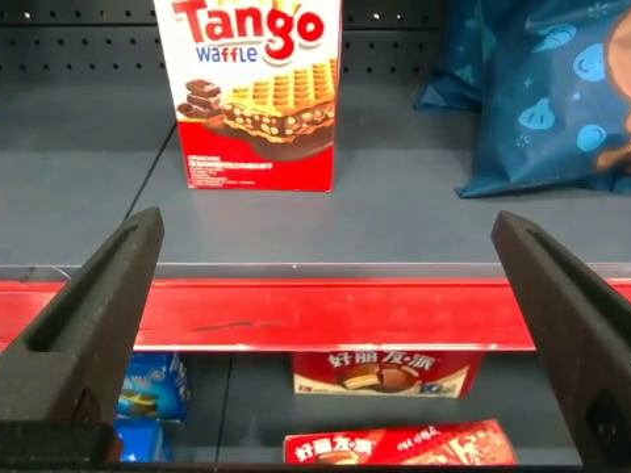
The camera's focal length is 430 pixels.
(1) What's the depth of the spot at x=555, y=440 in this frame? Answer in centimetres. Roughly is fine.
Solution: About 58 centimetres.
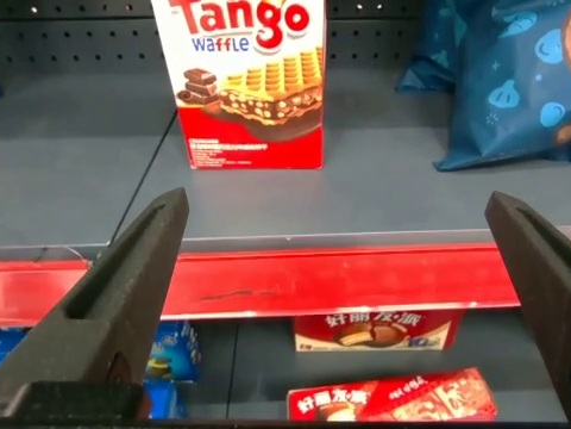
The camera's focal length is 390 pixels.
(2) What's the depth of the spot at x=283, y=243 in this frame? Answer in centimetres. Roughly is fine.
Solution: About 23 centimetres.
